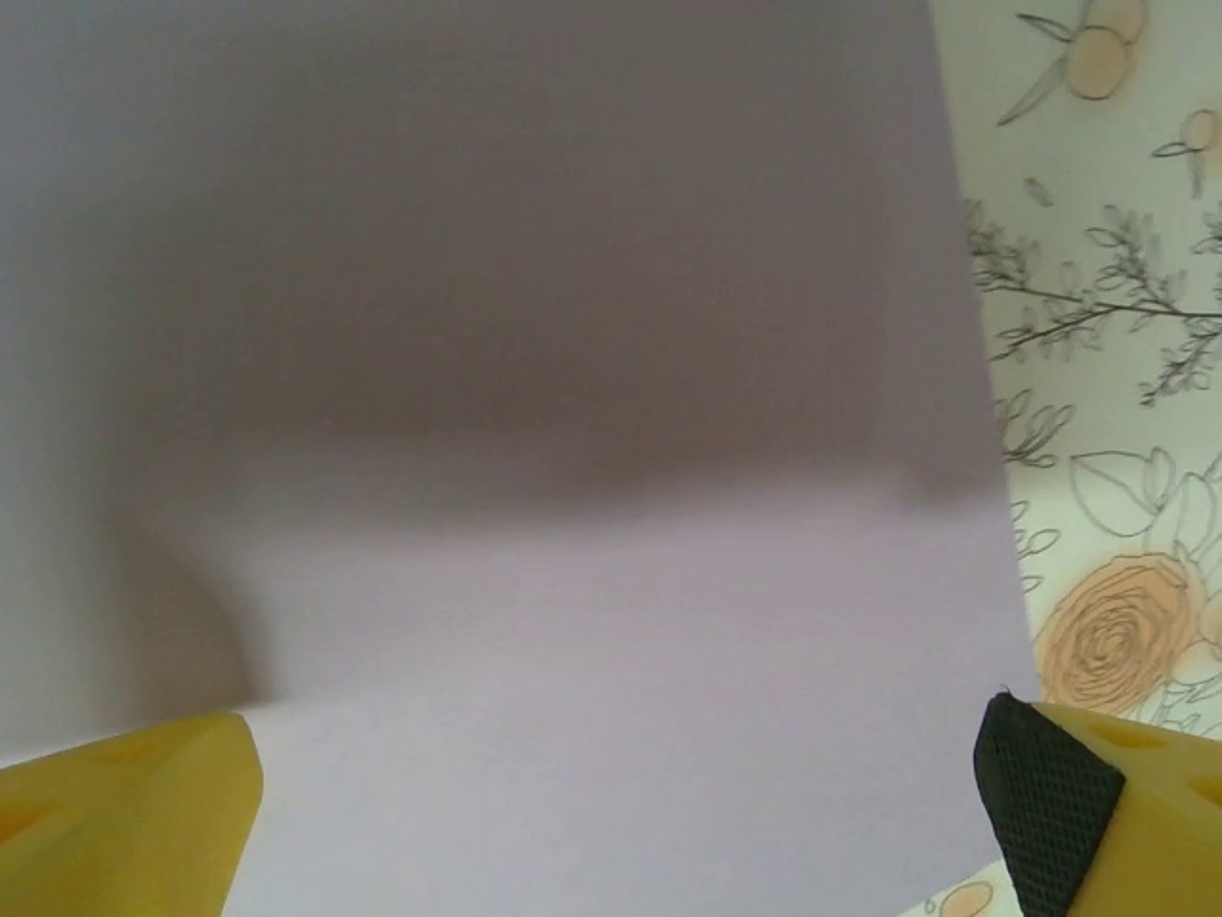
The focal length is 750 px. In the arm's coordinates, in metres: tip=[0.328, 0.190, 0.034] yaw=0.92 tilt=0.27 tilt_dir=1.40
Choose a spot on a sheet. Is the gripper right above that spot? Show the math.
Sheet: pixel (575, 478)
Where the gripper would land: (589, 649)
Gap right in the picture ≈ -0.002 m
Gap up in the picture ≈ 0.029 m
Picture right, in the arm's axes = (cos(yaw), sin(yaw)) = (cos(0.92), sin(0.92)) = (0.606, 0.796)
Picture up, in the arm's axes = (-sin(yaw), cos(yaw)) = (-0.796, 0.606)
Move = gap right × picture right + gap up × picture up = -0.002 × (0.606, 0.796) + 0.029 × (-0.796, 0.606) = (-0.024, 0.016) m
New position = tip + move = (0.328, 0.190) + (-0.024, 0.016) = (0.304, 0.206) m
Length of the move = √((-0.024)² + 0.016²) = 0.029 m
Lined up (within 0.02 m)? 0.029 ≥ 0.02, so no
